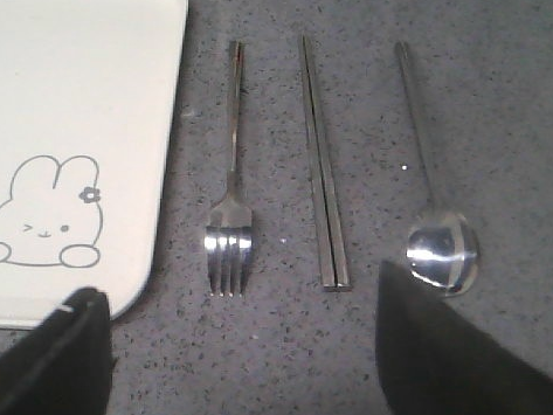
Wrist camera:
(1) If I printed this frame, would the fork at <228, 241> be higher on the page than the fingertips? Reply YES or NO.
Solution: YES.
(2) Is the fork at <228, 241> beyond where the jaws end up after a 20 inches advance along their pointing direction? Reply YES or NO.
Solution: NO.
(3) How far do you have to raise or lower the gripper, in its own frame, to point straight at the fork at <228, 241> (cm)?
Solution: In the tool frame, the vertical correction needed to align with the fork at <228, 241> is 7.3 centimetres down.
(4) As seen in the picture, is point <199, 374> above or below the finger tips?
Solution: Point <199, 374> appears below the finger tips in the picture.
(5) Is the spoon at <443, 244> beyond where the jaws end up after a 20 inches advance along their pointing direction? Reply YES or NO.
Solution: NO.
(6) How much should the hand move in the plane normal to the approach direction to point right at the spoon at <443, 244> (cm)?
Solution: Shift 10.5 centimetres to the right and 7.4 centimetres down.
